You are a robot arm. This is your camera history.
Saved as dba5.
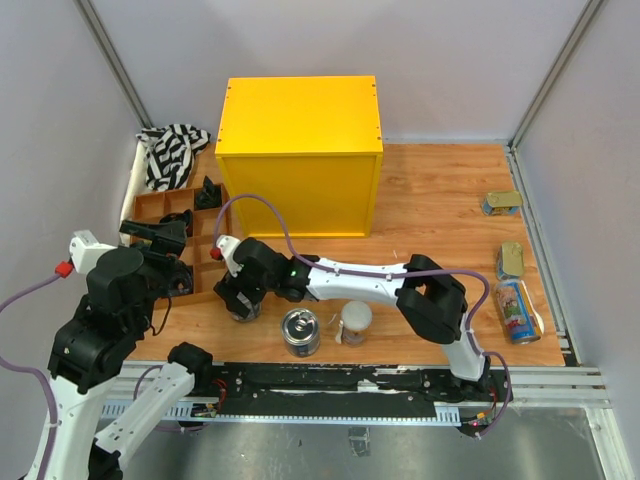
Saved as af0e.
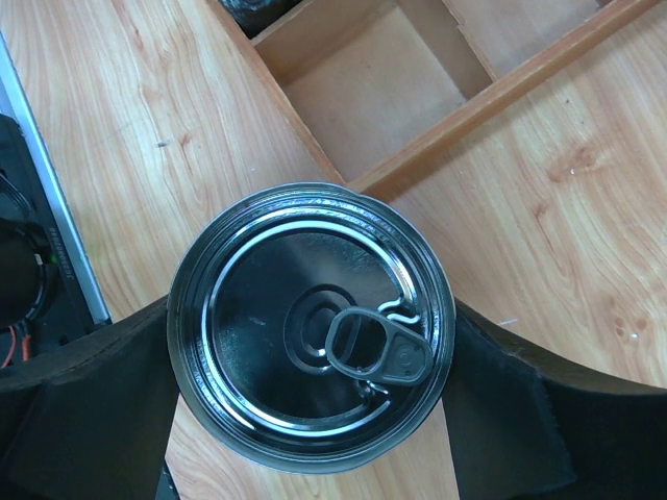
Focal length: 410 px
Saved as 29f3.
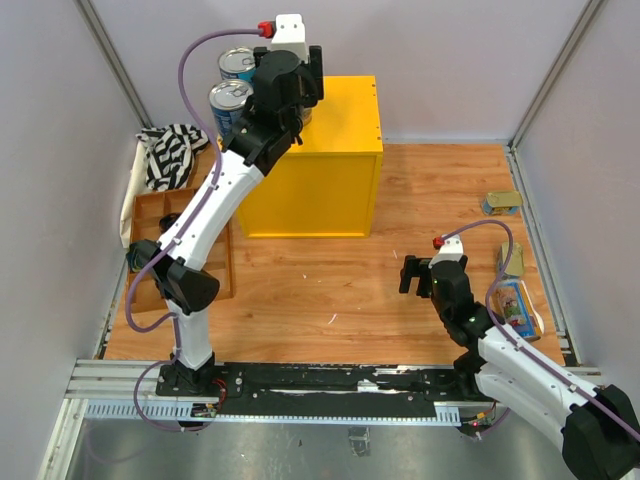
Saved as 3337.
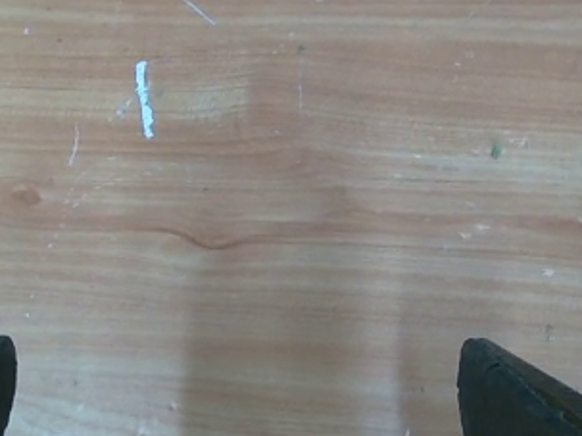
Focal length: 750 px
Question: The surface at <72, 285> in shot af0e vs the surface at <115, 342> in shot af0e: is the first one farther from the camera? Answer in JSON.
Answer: {"value": true}

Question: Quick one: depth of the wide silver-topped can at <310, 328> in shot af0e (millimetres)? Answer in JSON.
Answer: {"value_mm": 114}

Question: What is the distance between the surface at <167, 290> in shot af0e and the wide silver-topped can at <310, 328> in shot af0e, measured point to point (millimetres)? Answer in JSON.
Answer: {"value_mm": 160}

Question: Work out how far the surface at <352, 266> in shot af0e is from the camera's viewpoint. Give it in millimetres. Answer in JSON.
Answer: {"value_mm": 115}

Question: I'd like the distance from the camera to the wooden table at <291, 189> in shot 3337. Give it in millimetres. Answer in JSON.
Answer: {"value_mm": 224}

